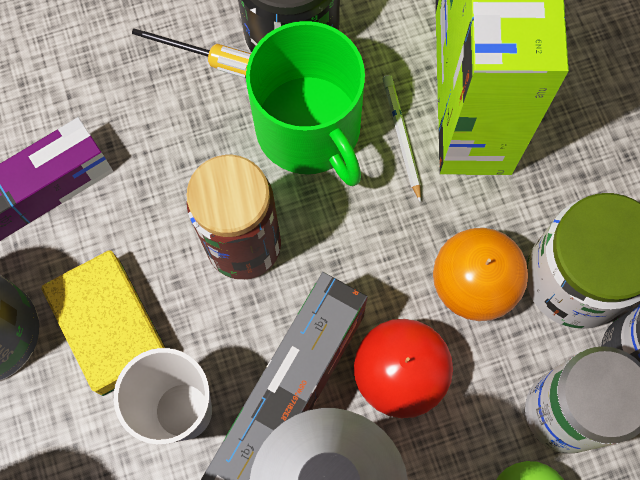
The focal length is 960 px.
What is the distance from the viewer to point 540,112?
696mm

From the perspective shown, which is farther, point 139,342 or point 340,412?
point 139,342

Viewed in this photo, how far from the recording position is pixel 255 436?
0.686m

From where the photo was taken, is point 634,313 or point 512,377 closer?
point 634,313

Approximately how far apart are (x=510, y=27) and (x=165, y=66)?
34.2 cm

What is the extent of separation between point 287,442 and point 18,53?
19.96 inches

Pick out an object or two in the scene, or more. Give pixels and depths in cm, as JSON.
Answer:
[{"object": "jar", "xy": [234, 216], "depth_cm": 67.2}, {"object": "can", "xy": [586, 401], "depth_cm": 65.3}]

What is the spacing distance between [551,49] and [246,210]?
0.232m

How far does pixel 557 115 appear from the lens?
0.841 metres

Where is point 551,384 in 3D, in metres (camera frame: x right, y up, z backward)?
(0.164, -0.102, -0.683)

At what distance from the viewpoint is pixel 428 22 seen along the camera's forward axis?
86.6cm

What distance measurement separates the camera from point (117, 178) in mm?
828

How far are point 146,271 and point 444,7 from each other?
1.086 feet

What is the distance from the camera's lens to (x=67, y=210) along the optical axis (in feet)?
2.690

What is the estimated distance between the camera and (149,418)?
741mm

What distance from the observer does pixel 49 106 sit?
2.776 feet

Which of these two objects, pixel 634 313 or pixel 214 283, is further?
pixel 214 283

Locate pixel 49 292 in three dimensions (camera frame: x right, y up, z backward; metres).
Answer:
(-0.215, -0.042, -0.766)
